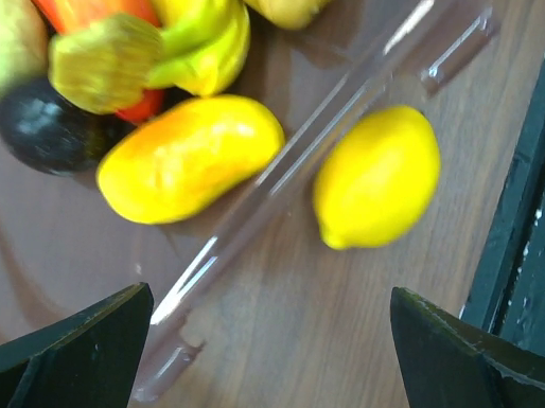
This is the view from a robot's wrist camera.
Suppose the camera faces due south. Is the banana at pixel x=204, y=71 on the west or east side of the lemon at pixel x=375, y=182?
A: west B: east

B

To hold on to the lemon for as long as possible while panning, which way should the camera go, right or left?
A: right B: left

A

